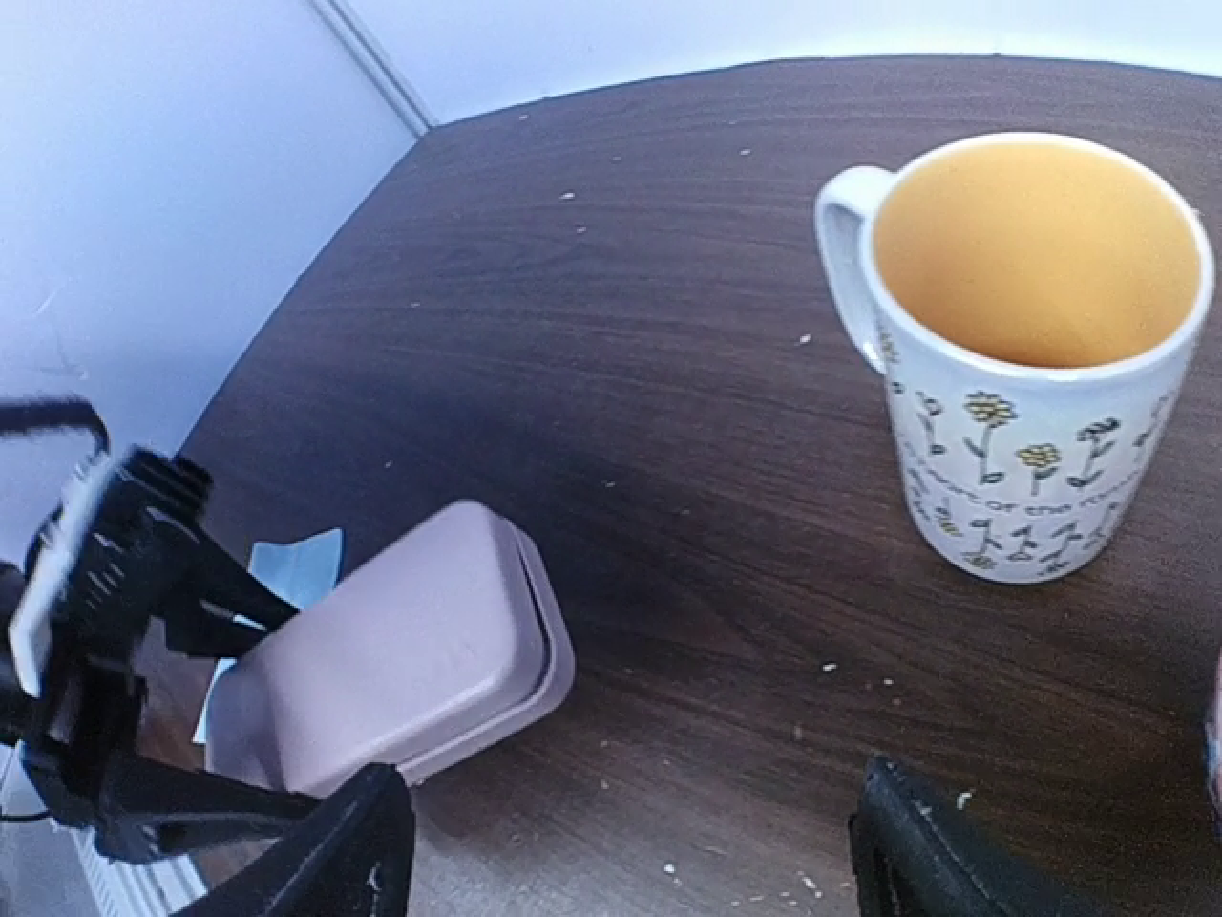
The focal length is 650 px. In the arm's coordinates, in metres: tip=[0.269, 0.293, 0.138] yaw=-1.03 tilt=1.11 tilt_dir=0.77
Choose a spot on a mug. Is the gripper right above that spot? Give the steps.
Mug: pixel (1020, 277)
Going straight down, the gripper lands at: (796, 828)
Gap right in the picture ≈ 0.112 m
Gap up in the picture ≈ 0.131 m
Picture right, in the arm's axes = (cos(yaw), sin(yaw)) = (cos(-1.03), sin(-1.03)) = (0.515, -0.857)
Picture up, in the arm's axes = (-sin(yaw), cos(yaw)) = (0.857, 0.515)
Move = gap right · picture right + gap up · picture up = 0.112 · (0.515, -0.857) + 0.131 · (0.857, 0.515) = (0.170, -0.029) m
New position = tip + move = (0.269, 0.293) + (0.170, -0.029) = (0.439, 0.264) m
Length of the move = √(0.170² + (-0.029)²) = 0.172 m
Lined up (within 0.02 m)? 0.172 ≥ 0.02, so no
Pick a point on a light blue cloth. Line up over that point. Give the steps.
Light blue cloth: pixel (298, 572)
Going straight down, the gripper lands at: (796, 828)
Gap right in the picture ≈ -0.281 m
Gap up in the picture ≈ 0.152 m
Picture right, in the arm's axes = (cos(yaw), sin(yaw)) = (cos(-1.03), sin(-1.03)) = (0.515, -0.857)
Picture up, in the arm's axes = (-sin(yaw), cos(yaw)) = (0.857, 0.515)
Move = gap right · picture right + gap up · picture up = -0.281 · (0.515, -0.857) + 0.152 · (0.857, 0.515) = (-0.014, 0.319) m
New position = tip + move = (0.269, 0.293) + (-0.014, 0.319) = (0.255, 0.612) m
Length of the move = √((-0.014)² + 0.319²) = 0.319 m
Lined up before moving (within 0.02 m)? 0.319 ≥ 0.02, so no
